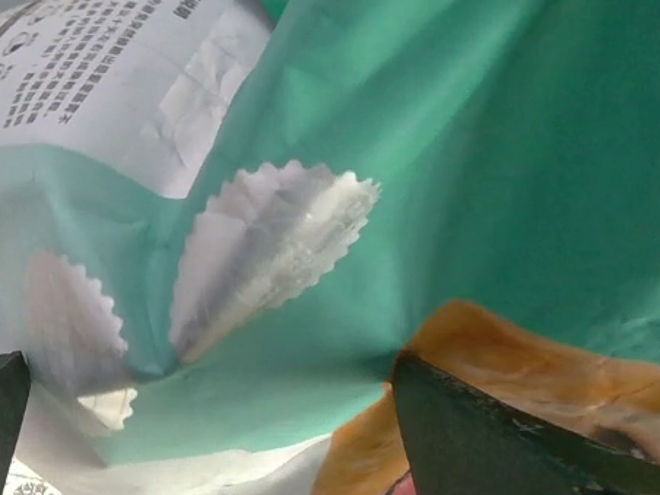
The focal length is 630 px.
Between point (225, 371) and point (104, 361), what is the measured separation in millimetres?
24

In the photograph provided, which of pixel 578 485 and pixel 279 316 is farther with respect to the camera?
pixel 279 316

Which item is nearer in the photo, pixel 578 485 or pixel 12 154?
pixel 578 485

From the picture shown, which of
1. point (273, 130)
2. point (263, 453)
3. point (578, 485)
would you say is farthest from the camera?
point (263, 453)

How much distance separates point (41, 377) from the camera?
13.0 centimetres

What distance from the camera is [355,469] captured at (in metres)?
0.142

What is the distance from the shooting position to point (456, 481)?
11.7cm

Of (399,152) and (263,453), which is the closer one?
(399,152)

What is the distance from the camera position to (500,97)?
0.113 meters

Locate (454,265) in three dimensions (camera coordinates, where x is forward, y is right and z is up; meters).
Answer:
(0.122, 0.022, -0.003)

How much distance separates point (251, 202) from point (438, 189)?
34mm

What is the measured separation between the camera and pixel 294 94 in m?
0.104

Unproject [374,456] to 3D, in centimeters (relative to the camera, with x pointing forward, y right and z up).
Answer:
(14.1, 0.9, -4.7)

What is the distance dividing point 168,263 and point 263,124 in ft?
0.101

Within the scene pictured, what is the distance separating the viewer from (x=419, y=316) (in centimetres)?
12.6

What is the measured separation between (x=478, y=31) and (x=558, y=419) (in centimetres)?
7.5

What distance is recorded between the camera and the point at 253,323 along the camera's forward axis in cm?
11.2

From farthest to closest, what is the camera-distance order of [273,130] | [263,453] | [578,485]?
[263,453] → [273,130] → [578,485]

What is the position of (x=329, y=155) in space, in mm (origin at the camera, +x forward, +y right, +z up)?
(105, -1, 15)

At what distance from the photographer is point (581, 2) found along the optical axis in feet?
0.354

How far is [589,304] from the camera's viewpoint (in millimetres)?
116

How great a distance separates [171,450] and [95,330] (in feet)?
0.101

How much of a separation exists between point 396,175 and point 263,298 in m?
0.031
